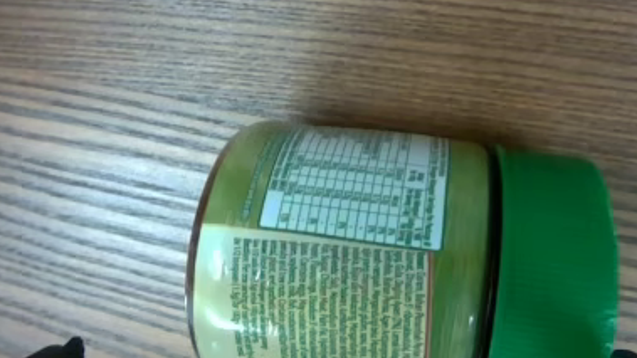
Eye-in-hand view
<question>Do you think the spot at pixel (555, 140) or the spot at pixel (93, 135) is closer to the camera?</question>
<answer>The spot at pixel (555, 140) is closest.</answer>
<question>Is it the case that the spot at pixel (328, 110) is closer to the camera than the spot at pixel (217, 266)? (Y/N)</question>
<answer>N</answer>
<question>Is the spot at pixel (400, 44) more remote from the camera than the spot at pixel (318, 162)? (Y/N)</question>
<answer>Y</answer>
